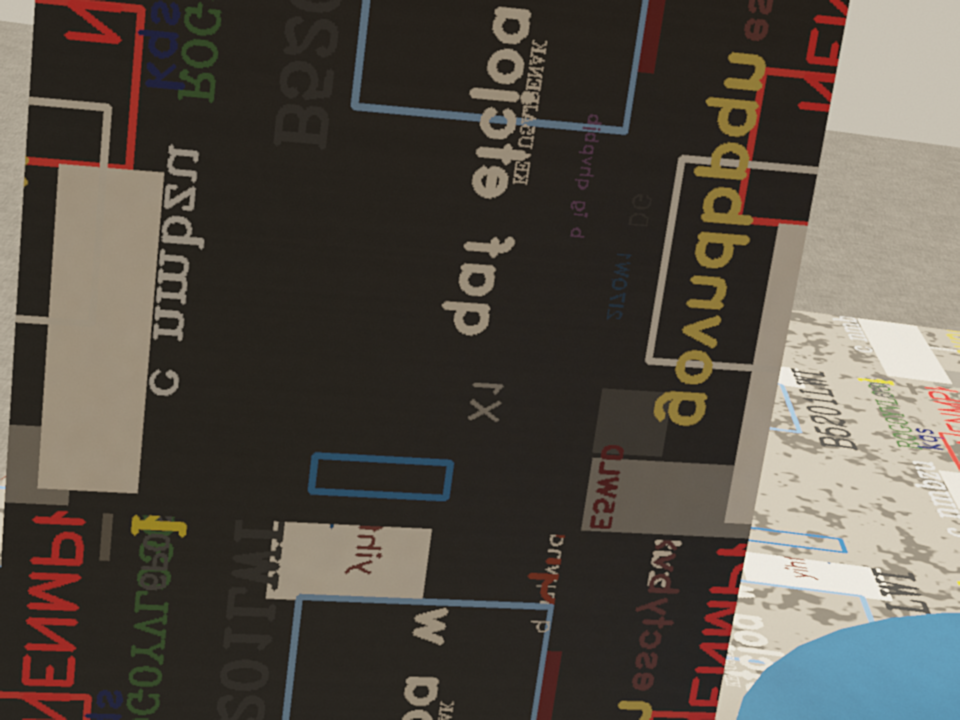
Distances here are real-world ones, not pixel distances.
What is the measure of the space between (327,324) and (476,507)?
0.061m

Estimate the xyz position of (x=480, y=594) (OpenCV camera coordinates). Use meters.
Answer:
(0.000, 0.058, 0.510)

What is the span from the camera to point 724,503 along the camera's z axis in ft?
1.685

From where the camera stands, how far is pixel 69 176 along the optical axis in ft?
1.498

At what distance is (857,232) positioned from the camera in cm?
412.3

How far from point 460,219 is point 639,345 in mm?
55

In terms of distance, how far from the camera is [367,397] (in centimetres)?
48.7

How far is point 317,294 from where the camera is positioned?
0.476m

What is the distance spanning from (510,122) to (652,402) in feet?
0.262

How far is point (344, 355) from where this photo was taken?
482 mm

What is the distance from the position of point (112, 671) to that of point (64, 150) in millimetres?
131

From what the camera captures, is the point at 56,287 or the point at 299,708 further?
the point at 299,708

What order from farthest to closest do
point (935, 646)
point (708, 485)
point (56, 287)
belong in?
1. point (935, 646)
2. point (708, 485)
3. point (56, 287)

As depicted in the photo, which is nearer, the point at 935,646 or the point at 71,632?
the point at 71,632

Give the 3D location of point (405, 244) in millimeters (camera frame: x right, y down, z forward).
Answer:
(-17, -27, 476)

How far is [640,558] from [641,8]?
0.455 feet

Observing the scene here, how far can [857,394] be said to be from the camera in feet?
3.164

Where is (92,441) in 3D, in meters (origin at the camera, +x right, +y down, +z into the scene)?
(-0.091, 0.019, 0.479)

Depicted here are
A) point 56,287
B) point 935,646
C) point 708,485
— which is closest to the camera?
point 56,287

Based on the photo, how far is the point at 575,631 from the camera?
20.41 inches

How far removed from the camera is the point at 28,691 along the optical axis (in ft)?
1.632

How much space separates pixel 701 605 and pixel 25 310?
185mm
